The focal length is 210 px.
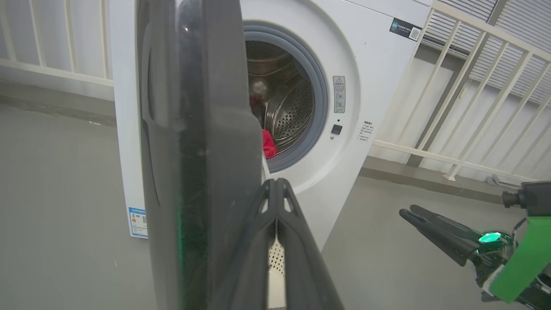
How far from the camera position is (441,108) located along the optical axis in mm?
1434

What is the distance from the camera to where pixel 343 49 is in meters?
0.424

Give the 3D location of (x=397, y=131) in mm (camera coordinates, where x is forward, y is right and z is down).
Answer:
(1559, 913, -255)

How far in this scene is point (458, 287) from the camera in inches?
30.19

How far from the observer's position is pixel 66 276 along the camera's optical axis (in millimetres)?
503

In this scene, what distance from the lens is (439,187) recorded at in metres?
1.540

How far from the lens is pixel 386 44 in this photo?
0.413 metres

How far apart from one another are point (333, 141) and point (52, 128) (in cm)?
144.3

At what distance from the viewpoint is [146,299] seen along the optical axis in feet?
1.663

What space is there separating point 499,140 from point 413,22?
71.09 inches

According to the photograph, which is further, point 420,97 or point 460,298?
point 420,97

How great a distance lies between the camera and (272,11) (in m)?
0.393

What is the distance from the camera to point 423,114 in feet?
4.913

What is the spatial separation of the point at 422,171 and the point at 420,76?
0.732 m

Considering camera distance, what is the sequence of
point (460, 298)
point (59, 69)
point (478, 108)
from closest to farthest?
point (460, 298)
point (59, 69)
point (478, 108)

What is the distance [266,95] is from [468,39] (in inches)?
55.09

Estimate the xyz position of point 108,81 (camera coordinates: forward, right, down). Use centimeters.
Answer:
(119.9, -98.8, -49.6)

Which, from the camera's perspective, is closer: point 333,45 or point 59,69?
point 333,45

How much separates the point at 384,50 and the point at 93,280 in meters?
0.870

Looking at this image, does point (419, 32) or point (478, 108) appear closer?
point (419, 32)

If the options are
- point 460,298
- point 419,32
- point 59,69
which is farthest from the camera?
point 59,69

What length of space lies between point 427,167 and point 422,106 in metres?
0.561

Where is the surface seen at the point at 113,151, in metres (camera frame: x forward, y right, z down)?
(1.025, -0.809, -0.071)
